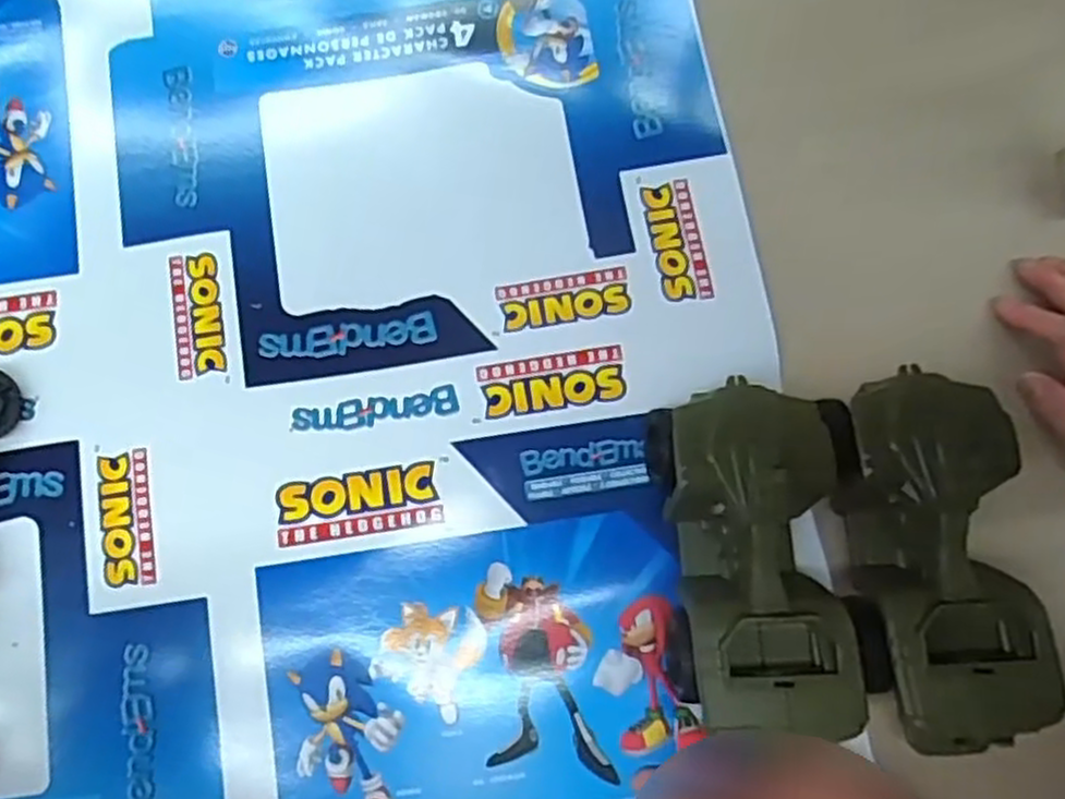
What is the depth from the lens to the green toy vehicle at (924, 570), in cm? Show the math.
Edge pixels: (904, 368), (980, 752)
Real size across the line of sight ≈ 20.7 cm
Size in the image = √((980 - 904)² + (752 - 368)²) = 391 px
Focal length ≈ 820 px
Depth = focal length · real size / size in the image = 820 · 20.7 / 391 = 43.4 cm
